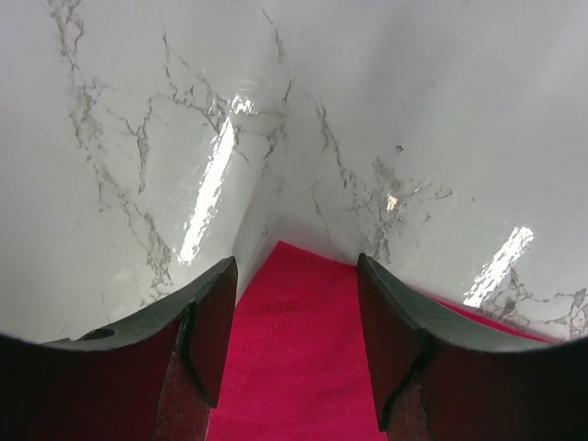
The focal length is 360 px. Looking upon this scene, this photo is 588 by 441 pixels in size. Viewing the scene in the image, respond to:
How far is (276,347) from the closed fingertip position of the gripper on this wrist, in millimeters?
47

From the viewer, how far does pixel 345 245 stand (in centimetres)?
15.0

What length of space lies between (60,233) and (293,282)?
103 millimetres

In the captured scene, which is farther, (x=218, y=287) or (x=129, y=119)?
(x=129, y=119)

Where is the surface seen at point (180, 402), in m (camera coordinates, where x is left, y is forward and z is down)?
(0.026, 0.079, 0.040)

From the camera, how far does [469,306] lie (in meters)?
0.159

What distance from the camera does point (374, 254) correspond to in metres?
0.151

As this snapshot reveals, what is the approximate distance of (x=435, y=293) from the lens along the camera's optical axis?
15.7cm

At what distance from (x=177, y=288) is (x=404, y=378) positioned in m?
0.112

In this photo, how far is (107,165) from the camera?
14.2cm

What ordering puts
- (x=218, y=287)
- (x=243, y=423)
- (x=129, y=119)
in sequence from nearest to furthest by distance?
(x=218, y=287) → (x=129, y=119) → (x=243, y=423)

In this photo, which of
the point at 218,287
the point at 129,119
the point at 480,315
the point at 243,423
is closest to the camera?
the point at 218,287

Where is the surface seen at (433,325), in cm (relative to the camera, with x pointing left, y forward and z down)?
(-3.0, 7.9, 2.3)

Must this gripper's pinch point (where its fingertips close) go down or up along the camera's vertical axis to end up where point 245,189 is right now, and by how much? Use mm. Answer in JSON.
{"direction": "up", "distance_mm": 31}

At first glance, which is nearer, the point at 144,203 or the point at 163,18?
the point at 163,18

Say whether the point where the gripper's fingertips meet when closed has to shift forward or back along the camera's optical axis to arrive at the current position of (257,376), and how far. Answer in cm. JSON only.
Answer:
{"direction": "forward", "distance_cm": 2.7}

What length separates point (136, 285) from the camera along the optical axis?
6.38 inches

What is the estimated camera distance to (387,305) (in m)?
0.098

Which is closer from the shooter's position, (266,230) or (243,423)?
(266,230)

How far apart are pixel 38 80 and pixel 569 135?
0.647 ft

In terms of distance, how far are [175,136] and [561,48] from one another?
0.459ft

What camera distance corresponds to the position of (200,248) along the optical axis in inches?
6.06

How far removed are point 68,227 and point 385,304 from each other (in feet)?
0.444

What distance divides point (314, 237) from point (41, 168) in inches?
4.49

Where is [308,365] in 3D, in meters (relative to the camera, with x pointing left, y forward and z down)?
(-0.004, 0.173, 0.069)

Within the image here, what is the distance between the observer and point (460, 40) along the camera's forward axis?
0.396ft

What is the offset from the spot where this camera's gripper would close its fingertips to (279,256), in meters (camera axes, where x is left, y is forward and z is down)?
(0.007, 0.004, -0.004)
